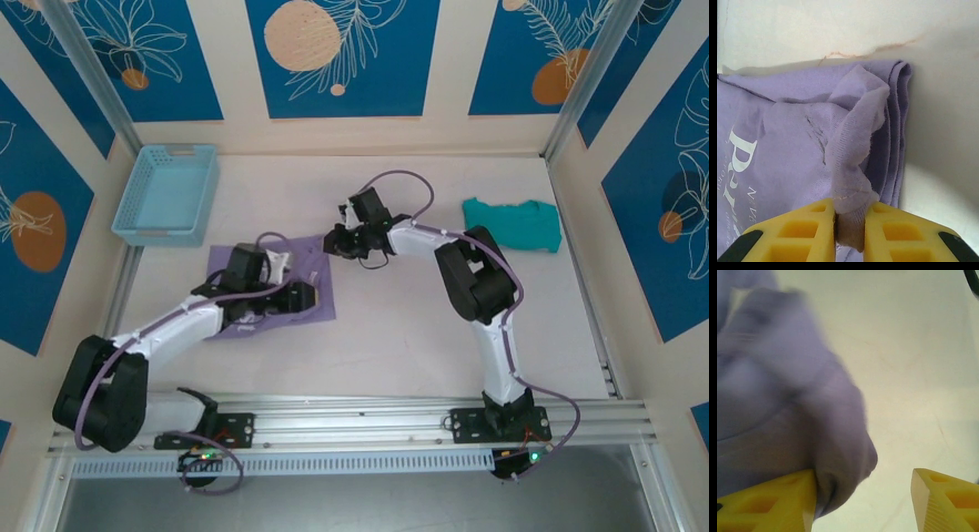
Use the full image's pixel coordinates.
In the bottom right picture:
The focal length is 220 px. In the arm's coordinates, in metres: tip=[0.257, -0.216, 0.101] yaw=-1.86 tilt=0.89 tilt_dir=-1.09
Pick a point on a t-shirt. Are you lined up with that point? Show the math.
T-shirt: pixel (765, 404)
Where the gripper would land, going straight down: (786, 458)
Offset right in the picture ~ -0.035 m
Offset up in the picture ~ 0.032 m
Picture right, in the arm's axes = (cos(yaw), sin(yaw)) = (cos(-1.86), sin(-1.86)) = (-0.285, -0.958)
Picture up, in the arm's axes = (-sin(yaw), cos(yaw)) = (0.958, -0.285)
Move = offset right * picture right + offset up * picture up = -0.035 * (-0.285, -0.958) + 0.032 * (0.958, -0.285) = (0.041, 0.024) m
Target = tip + move = (0.257, -0.216) + (0.041, 0.024) = (0.298, -0.192) m
Length of the move = sqrt(0.041**2 + 0.024**2) = 0.048 m
Lined up (within 0.02 m)? 0.048 >= 0.02, so no
